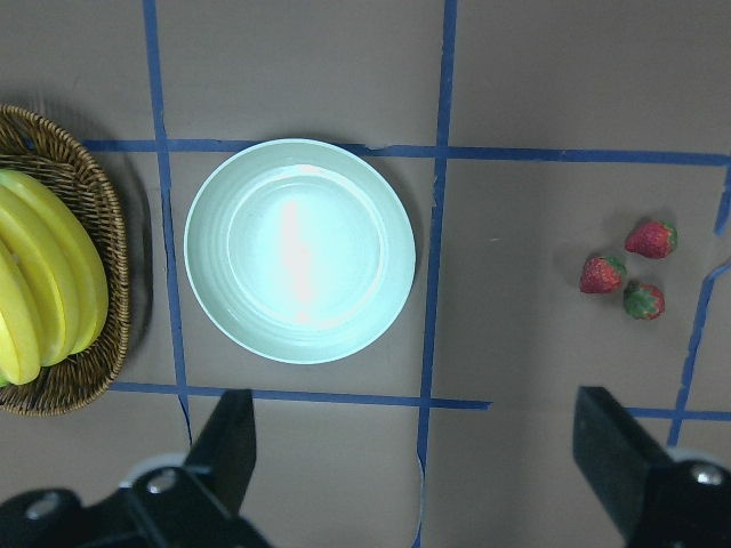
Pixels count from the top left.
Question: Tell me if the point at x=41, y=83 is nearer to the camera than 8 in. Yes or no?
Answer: No

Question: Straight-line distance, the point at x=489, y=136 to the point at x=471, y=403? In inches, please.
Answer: approx 9.8 in

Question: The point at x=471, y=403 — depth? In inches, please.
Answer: It's 20.1 in away.

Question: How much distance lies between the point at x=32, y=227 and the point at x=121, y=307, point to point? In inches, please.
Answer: Approximately 3.8 in.

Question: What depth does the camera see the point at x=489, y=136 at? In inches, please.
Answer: Close to 17.3 in.

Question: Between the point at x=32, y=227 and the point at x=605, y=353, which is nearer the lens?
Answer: Going with the point at x=32, y=227.

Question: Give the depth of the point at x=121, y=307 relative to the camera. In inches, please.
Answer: 18.3 in, roughly.

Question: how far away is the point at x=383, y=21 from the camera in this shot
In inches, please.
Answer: 16.4 in or so.

